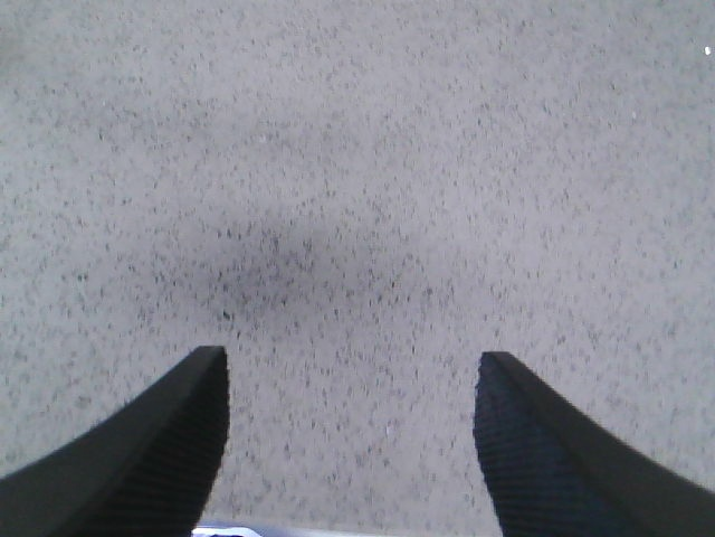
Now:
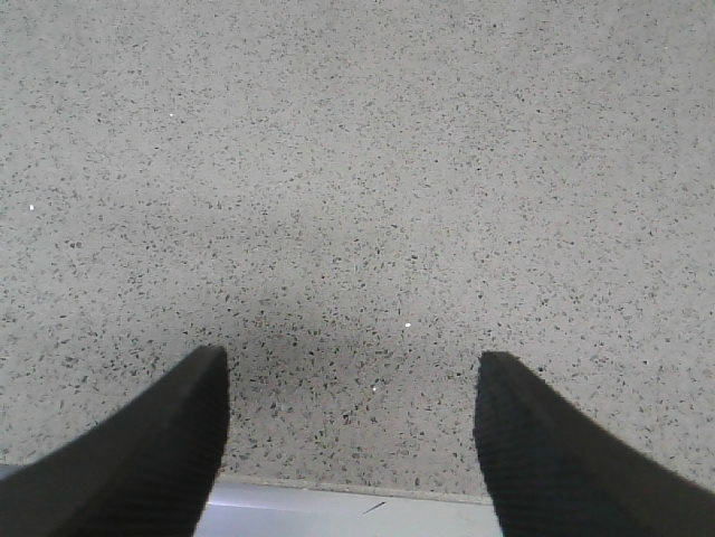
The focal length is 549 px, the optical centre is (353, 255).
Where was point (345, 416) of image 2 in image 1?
[358, 459]
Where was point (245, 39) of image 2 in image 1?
[251, 35]
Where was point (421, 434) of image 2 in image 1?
[433, 476]
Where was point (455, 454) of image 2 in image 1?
[466, 496]
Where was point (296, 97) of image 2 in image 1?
[307, 105]
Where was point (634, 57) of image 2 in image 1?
[670, 55]
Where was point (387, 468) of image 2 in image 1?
[398, 510]
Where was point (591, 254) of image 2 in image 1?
[611, 284]
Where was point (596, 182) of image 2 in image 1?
[620, 203]
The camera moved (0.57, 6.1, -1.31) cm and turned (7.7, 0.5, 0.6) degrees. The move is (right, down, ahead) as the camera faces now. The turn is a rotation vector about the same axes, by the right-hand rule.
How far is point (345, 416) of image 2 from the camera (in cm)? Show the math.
In image 1: (358, 459)
Lens distortion: small
Corrected for the turn = (358, 459) rotated by (-7.7, -0.5, -0.6) degrees = (356, 548)
Parallax in y = 548 - 416 = 132 px
Pixels from centre = 548 - 255 = 293 px
Depth = (focal length * move down - pixels from centre * move ahead) / parallax = (549 * 6.1 - 293 * (-1.31)) / 132 = (3348.9 - (-383.83)) / 132 = 3732.73 / 132 = 28.3 cm
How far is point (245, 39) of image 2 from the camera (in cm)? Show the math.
In image 1: (251, 35)
Lens distortion: small
Corrected for the turn = (251, 35) rotated by (-7.7, -0.5, -0.6) degrees = (249, 117)
Parallax in y = 117 - 39 = 78 px
Pixels from centre = 117 - 255 = -138 px
Depth = (focal length * move down - pixels from centre * move ahead) / parallax = (549 * 6.1 - (-138) * (-1.31)) / 78 = (3348.9 - 180.78) / 78 = 3168.12 / 78 = 40.6 cm
